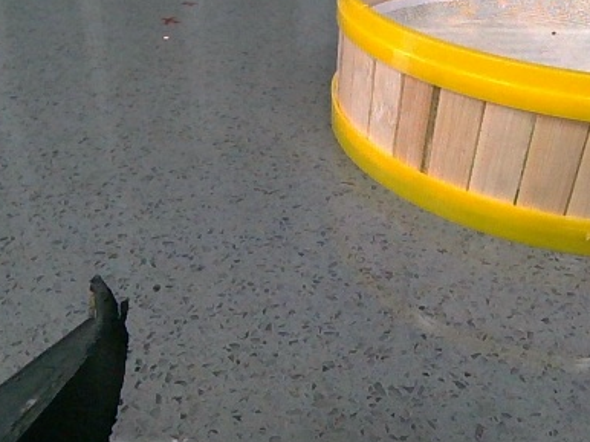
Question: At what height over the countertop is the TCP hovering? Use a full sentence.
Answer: To bring its tips level with the countertop, the hand must descend 0.063 m.

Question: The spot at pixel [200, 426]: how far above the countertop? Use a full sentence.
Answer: Relative to the countertop, the height of the spot at pixel [200, 426] is 0.000 m.

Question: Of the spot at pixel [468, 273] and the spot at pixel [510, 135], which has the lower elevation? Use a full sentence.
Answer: The one that's lower is the spot at pixel [468, 273].

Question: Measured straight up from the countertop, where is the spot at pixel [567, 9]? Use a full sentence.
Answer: The spot at pixel [567, 9] is 0.038 m above the countertop.

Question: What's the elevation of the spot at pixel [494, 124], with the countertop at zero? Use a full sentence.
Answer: Measured up from the countertop, the spot at pixel [494, 124] is at 0.045 m.

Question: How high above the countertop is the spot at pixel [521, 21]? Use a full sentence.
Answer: The spot at pixel [521, 21] is 0.031 m above the countertop.

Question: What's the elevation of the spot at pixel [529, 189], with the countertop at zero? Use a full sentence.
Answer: Relative to the countertop, the height of the spot at pixel [529, 189] is 0.024 m.

